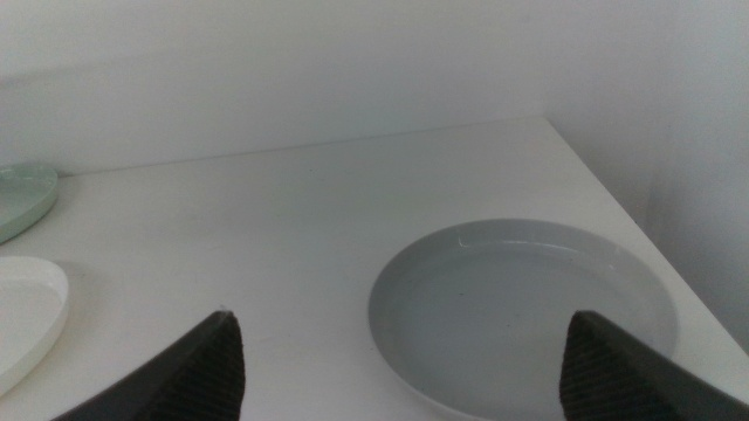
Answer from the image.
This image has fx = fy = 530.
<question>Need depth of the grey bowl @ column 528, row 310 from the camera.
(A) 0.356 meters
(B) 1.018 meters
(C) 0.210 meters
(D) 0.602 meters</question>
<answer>A</answer>
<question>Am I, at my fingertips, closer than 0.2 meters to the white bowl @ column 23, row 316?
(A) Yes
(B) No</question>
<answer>B</answer>
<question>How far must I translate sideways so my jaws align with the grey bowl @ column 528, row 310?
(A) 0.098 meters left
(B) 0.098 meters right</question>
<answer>B</answer>
